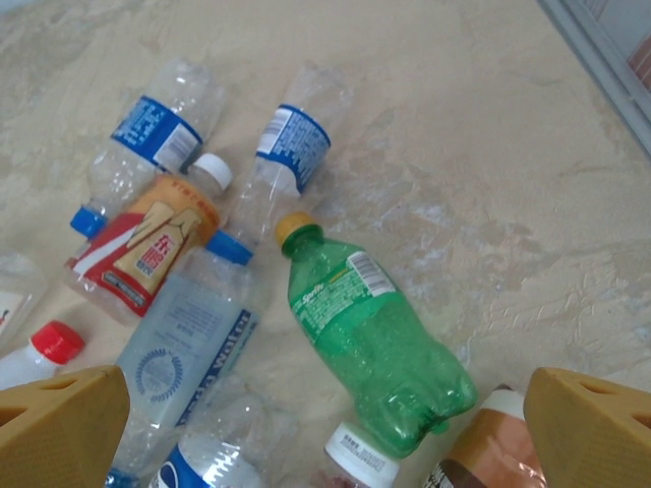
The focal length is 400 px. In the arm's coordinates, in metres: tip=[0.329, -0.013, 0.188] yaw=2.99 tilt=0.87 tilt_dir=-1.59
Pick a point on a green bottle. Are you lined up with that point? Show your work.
Green bottle: at (405, 381)
Where the gripper would land if it went straight down: (363, 398)
Offset right in the image ≈ 0.020 m
Offset up in the image ≈ 0.007 m
Image right, in the arm's axes = (cos(yaw), sin(yaw)) = (cos(2.99), sin(2.99)) = (-0.989, 0.151)
Image up, in the arm's axes = (-sin(yaw), cos(yaw)) = (-0.151, -0.989)
Move = offset right × image right + offset up × image up = 0.020 × (-0.989, 0.151) + 0.007 × (-0.151, -0.989) = (-0.021, -0.004) m
Target = tip + move = (0.329, -0.013) + (-0.021, -0.004) = (0.308, -0.017) m
Length of the move = √((-0.021)² + (-0.004)²) = 0.021 m
Lined up (within 0.02 m)? 0.021 ≥ 0.02, so no
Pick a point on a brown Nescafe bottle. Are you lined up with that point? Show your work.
Brown Nescafe bottle: at (491, 454)
Where the gripper would land if it went straight down: (363, 398)
Offset right in the image ≈ 0.059 m
Offset up in the image ≈ -0.025 m
Image right, in the arm's axes = (cos(yaw), sin(yaw)) = (cos(2.99), sin(2.99)) = (-0.989, 0.151)
Image up, in the arm's axes = (-sin(yaw), cos(yaw)) = (-0.151, -0.989)
Move = offset right × image right + offset up × image up = 0.059 × (-0.989, 0.151) + (-0.025) × (-0.151, -0.989) = (-0.055, 0.034) m
Target = tip + move = (0.329, -0.013) + (-0.055, 0.034) = (0.274, 0.021) m
Length of the move = √((-0.055)² + 0.034²) = 0.065 m
Lined up (within 0.02 m)? 0.065 ≥ 0.02, so no
